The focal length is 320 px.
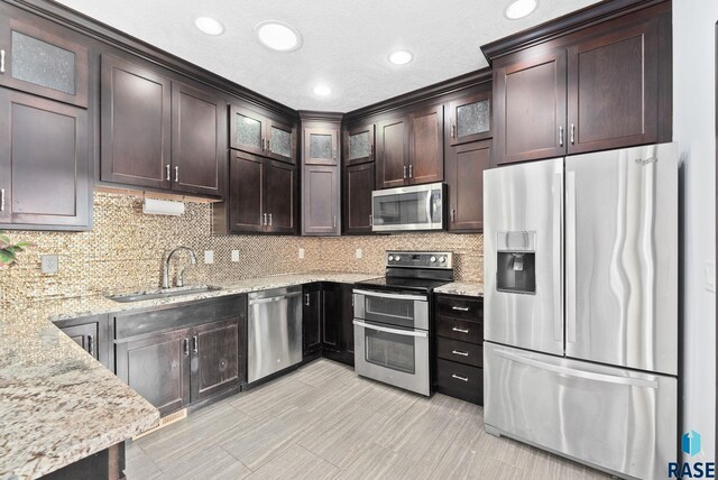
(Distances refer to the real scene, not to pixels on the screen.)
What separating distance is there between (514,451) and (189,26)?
3343 millimetres

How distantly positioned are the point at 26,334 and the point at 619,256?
9.13ft

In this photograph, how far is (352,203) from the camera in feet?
11.3

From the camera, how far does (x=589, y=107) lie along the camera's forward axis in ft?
6.44

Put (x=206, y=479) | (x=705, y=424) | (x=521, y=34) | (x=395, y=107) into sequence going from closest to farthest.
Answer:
(x=705, y=424) → (x=206, y=479) → (x=521, y=34) → (x=395, y=107)

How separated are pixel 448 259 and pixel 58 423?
2.83 m

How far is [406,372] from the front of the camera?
2680 mm

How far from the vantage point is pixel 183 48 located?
2.28 metres

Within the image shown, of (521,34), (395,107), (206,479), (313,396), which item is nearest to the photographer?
(206,479)

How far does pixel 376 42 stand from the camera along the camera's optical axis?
2.21 metres

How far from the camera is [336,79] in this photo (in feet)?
8.94

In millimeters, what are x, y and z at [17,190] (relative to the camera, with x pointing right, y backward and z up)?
(-1890, -1767, 276)

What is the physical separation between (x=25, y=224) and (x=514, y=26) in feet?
10.4

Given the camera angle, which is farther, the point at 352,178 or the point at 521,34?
the point at 352,178

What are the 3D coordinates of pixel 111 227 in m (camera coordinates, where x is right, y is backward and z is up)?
(-1.85, -2.39, 0.10)

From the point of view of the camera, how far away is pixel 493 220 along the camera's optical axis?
6.88 ft

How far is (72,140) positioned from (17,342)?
1326mm

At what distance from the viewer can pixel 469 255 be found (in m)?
3.02

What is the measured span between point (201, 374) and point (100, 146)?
1707 millimetres

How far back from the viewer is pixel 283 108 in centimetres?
328

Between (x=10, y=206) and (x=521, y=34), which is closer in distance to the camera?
(x=10, y=206)

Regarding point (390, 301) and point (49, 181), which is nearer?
point (49, 181)

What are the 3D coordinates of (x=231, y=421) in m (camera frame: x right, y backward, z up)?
(-0.91, -2.29, -1.30)
